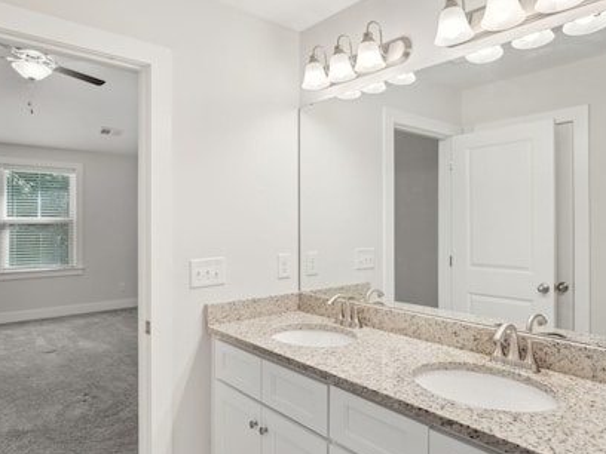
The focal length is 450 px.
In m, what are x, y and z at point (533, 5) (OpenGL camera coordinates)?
(0.76, 0.73, -1.43)

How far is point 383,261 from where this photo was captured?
207 centimetres

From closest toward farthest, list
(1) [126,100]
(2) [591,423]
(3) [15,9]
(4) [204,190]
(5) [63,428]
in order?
(2) [591,423]
(3) [15,9]
(4) [204,190]
(5) [63,428]
(1) [126,100]

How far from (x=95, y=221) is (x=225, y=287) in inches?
211

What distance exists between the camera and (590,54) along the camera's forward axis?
4.43 feet

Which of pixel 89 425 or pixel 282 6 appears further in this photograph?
pixel 89 425

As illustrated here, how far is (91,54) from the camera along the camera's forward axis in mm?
1725

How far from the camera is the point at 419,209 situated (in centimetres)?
192

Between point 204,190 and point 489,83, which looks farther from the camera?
point 204,190

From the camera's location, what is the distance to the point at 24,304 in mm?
6116

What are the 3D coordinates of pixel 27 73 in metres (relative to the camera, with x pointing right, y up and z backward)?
(-1.82, 1.02, -2.98)

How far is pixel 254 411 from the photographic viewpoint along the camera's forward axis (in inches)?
69.5

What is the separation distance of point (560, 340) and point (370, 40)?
53.8 inches

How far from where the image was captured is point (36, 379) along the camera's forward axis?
12.7 feet

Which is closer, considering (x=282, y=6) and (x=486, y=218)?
(x=486, y=218)

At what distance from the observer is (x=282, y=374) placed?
1.62 m

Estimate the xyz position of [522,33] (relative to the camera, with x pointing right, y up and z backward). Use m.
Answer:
(0.75, 0.66, -1.48)

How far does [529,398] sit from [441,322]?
1.50ft

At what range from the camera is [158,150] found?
1.88 meters

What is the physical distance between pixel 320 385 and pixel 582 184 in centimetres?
106

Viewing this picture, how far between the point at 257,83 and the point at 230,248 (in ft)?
2.72

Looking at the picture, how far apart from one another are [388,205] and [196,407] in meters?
1.27

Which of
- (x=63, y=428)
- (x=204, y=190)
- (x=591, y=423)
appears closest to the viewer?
(x=591, y=423)
